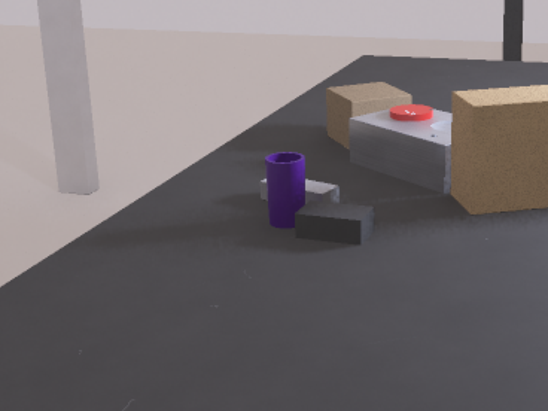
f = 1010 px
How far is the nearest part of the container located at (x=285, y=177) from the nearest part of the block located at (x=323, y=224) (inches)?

0.2

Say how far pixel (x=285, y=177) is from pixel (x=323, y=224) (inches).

2.3

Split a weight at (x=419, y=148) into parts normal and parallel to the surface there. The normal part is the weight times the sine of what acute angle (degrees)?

1

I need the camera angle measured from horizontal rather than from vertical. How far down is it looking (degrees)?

19

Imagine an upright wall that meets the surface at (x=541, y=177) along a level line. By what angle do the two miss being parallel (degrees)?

0

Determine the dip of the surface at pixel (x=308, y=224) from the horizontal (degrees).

89

